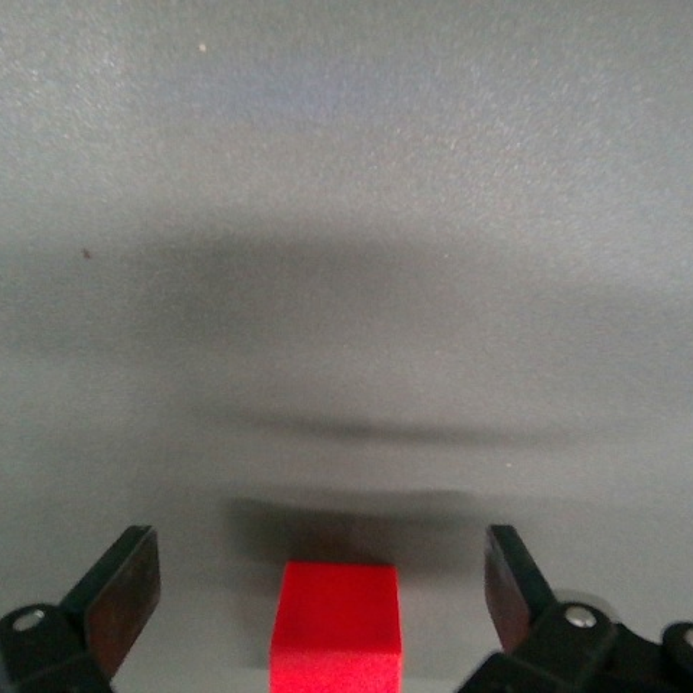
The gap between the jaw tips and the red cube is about 3 cm.
